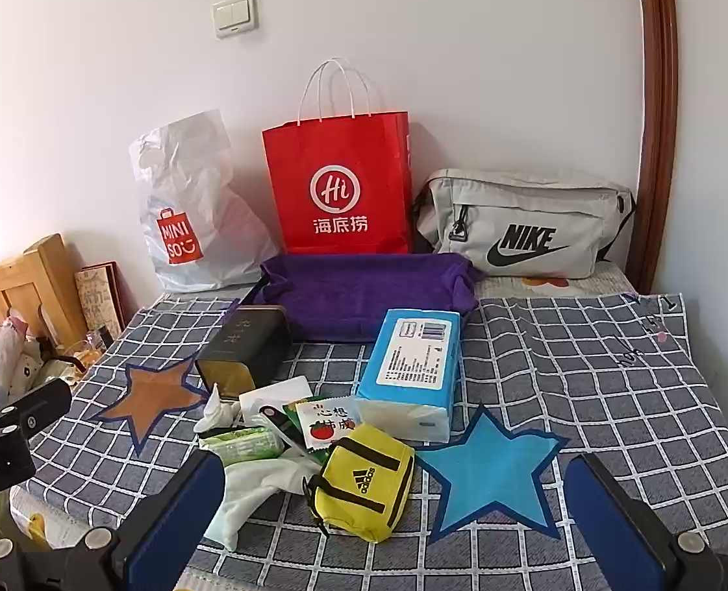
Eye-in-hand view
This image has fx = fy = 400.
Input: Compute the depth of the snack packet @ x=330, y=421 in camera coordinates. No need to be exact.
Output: 0.38m
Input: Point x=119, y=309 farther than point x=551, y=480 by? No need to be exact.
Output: 0.66m
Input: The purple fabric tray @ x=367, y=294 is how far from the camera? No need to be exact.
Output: 0.64m
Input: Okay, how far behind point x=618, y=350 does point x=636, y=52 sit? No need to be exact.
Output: 0.09m
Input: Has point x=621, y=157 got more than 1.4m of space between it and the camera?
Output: no
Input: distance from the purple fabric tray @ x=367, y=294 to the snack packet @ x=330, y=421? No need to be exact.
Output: 0.29m
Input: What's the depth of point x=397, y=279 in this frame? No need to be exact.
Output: 0.67m
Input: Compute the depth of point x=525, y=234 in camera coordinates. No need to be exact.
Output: 0.62m
